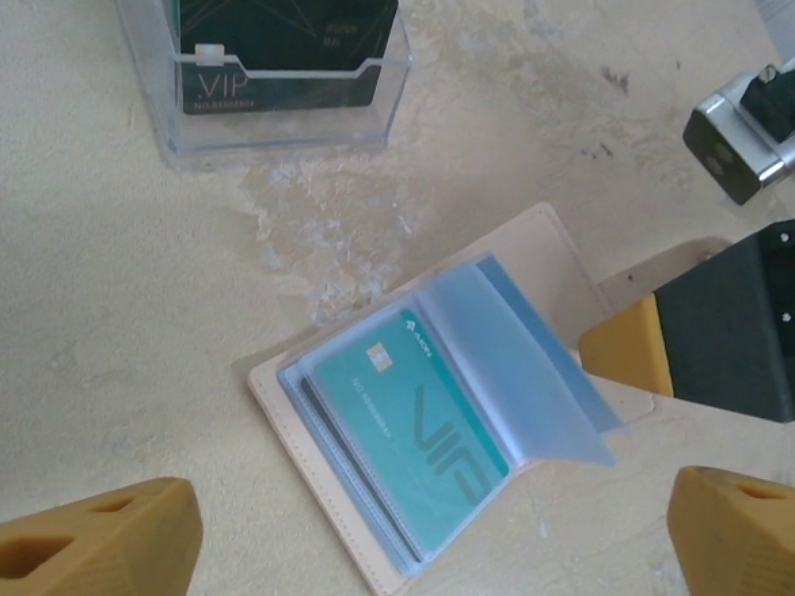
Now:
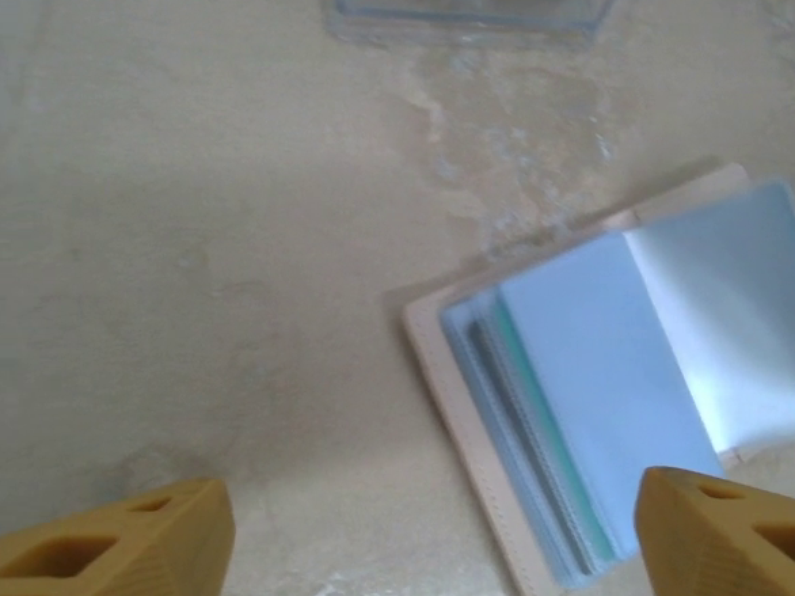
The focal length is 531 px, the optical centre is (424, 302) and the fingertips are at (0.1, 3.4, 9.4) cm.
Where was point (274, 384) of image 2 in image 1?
[144, 451]
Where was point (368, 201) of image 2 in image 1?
[211, 293]
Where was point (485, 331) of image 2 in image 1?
[312, 384]
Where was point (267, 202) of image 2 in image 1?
[124, 306]
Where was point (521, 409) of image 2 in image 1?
[348, 442]
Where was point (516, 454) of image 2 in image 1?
[351, 476]
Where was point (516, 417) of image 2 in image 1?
[346, 448]
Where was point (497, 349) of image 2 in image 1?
[322, 398]
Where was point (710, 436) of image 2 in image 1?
[509, 450]
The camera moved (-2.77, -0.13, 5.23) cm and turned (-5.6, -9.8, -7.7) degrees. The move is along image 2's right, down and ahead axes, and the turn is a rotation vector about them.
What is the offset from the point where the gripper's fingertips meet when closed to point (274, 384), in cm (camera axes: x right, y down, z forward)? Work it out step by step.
In image 1: (144, 451)
Lens distortion: small, but the point shifts too little to triangulate reliably
Depth ≈ 14.8 cm
Right of the camera = (x - centre x) · depth / focal length = (274 - 424) · 14.8 / 531 = -4.2 cm
Down from the camera = (y - centre y) · depth / focal length = (384 - 302) · 14.8 / 531 = 2.3 cm
From the fingertips = (right, down, depth) - fingertips = (-4.2, 2.3, 14.8) - (0.1, 3.4, 9.4) = (-4.3, -1.1, 5.4) cm
Between the fingers? no
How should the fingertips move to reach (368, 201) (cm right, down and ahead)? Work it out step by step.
In image 1: (211, 293)
Lens distortion: small
Without the rotation = (211, 293) rotated by (5.6, 9.8, 7.7) degrees = (315, 221)
Parallax in x = 315 - 368 = -53 px
Pixels from centre = 315 - 424 = -109 px
Depth = (focal length · move right - pixels from centre · move ahead) / parallax = (531 · (-2.77) - (-109) · 5.23) / (-53) = (-1470.87 - (-570.07)) / (-53) = -900.8 / (-53) = 17.0 cm
Right of the camera = (x - centre x) · depth / focal length = (368 - 424) · 17.0 / 531 = -1.8 cm
Down from the camera = (y - centre y) · depth / focal length = (201 - 302) · 17.0 / 531 = -3.2 cm
From the fingertips = (right, down, depth) - fingertips = (-1.8, -3.2, 17.0) - (0.1, 3.4, 9.4) = (-1.9, -6.6, 7.6) cm
Between the fingers? no
